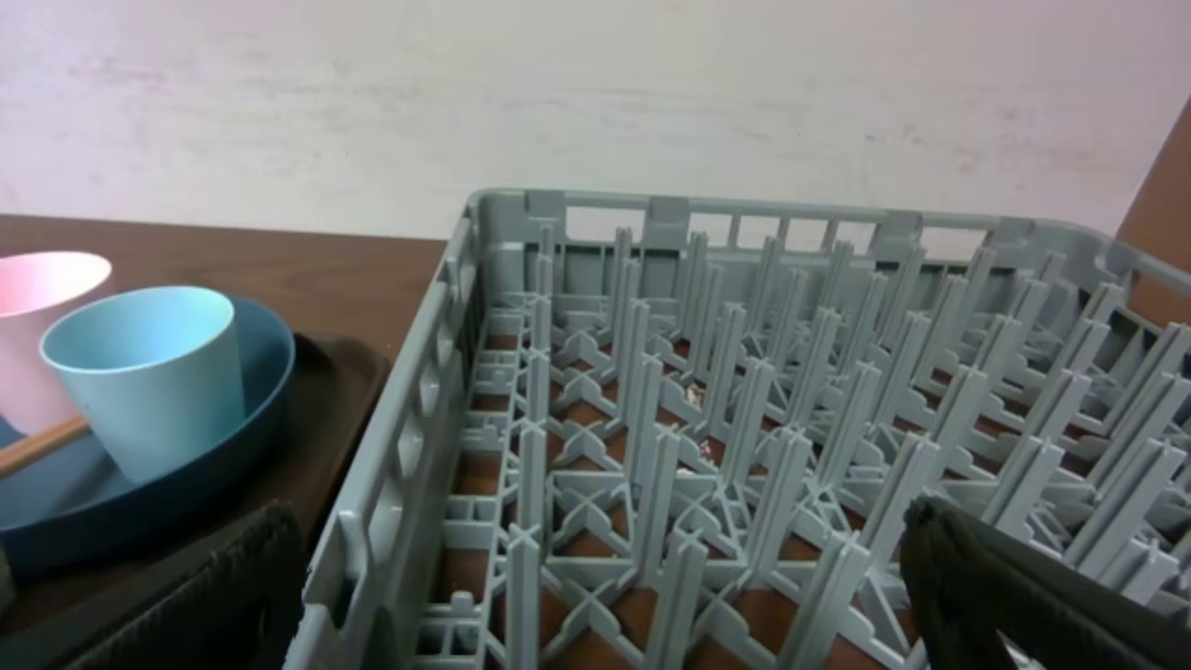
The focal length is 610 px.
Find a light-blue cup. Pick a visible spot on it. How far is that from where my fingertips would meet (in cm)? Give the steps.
Where the fingertips would meet: at (588, 554), depth ≈ 9.5 cm
Light-blue cup: at (179, 389), depth ≈ 27.2 cm
Forward = object depth - fingertip depth = 27.2 - 9.5 = 17.7 cm
Right of the fingertips ≈ -18.6 cm
Down from the fingertips ≈ -0.9 cm
Straight-line distance = √(forward² + right² + down²) = √(17.7² + (-18.6)² + (-0.9)²) = 25.7 cm
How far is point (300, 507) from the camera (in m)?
0.308
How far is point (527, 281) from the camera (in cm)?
45.5
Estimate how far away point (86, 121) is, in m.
0.557
